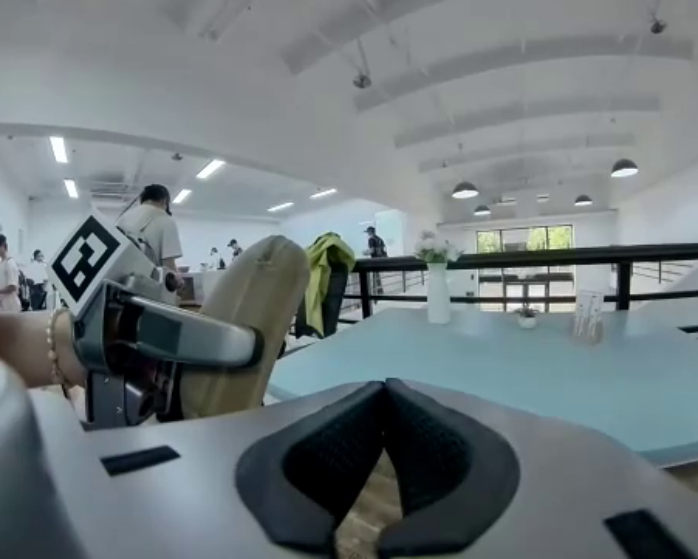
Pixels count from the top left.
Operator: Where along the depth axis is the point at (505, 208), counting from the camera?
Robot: The distance from the camera to the point at (505, 208) is 5.88 meters.
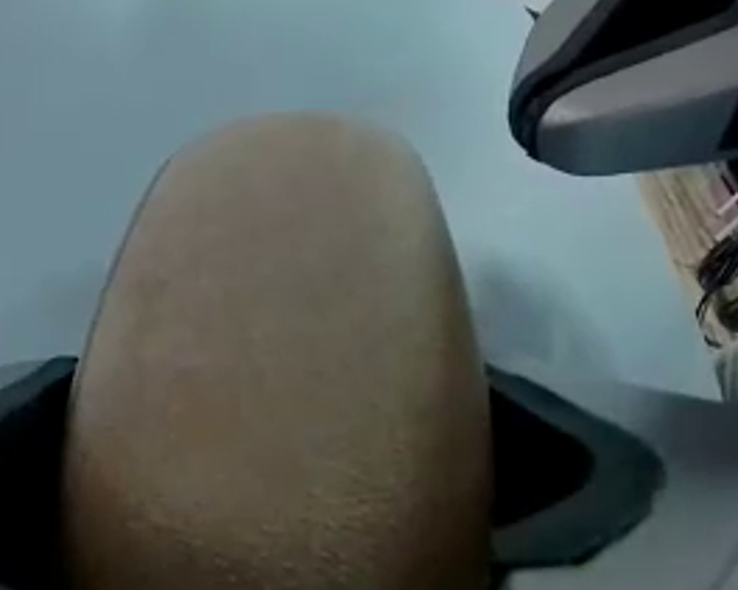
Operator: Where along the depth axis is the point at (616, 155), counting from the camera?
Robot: The distance from the camera to the point at (616, 155) is 0.11 meters.
